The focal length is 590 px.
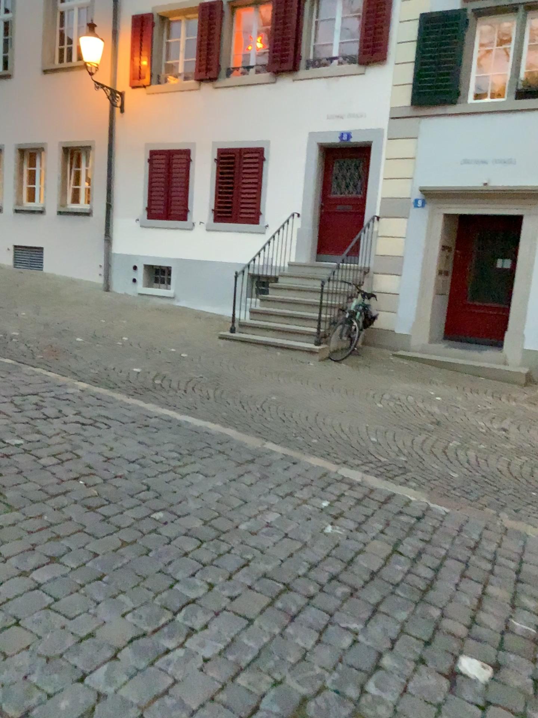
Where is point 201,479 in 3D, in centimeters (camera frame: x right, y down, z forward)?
(-42, 81, 374)

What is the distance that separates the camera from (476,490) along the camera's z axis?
4.45 meters

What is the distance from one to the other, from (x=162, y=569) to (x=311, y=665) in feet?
2.63

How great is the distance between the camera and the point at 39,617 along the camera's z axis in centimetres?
212

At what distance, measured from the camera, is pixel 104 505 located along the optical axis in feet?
10.3

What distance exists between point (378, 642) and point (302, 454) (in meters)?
2.36

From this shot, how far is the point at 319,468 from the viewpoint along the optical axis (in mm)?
4363

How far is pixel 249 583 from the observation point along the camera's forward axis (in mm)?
2578

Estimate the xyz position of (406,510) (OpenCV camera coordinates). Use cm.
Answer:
(89, 102, 382)

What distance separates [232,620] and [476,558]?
1620 mm

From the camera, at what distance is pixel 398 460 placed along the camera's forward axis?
484 cm

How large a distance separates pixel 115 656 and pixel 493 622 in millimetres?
1626

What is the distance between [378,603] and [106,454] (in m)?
2.06

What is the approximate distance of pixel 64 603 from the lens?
7.32ft

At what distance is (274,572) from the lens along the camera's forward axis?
2.72 m

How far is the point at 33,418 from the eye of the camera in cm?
437

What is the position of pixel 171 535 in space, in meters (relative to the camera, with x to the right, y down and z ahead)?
(-0.47, 0.90, 2.91)
